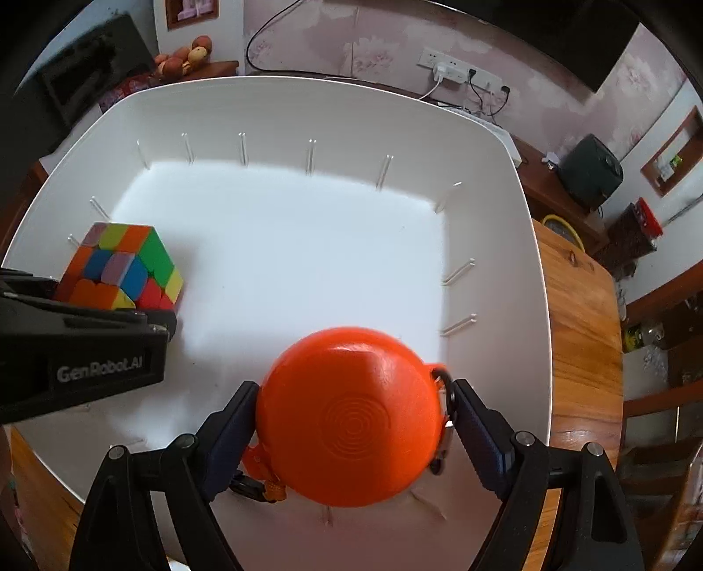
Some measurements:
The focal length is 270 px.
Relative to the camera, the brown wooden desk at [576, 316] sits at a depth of 20.5 centimeters.
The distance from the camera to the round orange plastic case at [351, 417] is 8.6 centimeters.
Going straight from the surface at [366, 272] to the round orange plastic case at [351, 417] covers 10.9 centimeters.
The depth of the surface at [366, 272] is 17.6 centimeters.
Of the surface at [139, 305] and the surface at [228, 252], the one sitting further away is the surface at [228, 252].
